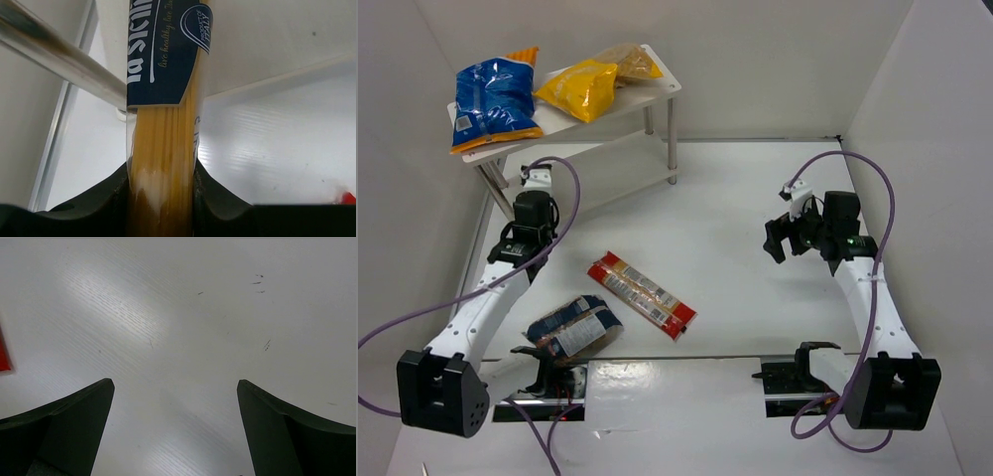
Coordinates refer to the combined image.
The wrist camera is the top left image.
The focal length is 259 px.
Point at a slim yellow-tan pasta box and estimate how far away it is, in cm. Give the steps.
Position in the image: (161, 67)
Endpoints: (127, 109), (198, 114)
Apparent span = √((198 − 127)² + (114 − 109)²) = 71 px
Physical span ≈ 3.2 cm
Depth = focal length × physical span ÷ apparent span = 259 × 3.2 ÷ 71 = 11.7 cm
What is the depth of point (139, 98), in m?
0.115
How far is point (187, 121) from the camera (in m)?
0.111
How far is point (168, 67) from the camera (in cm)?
11.5
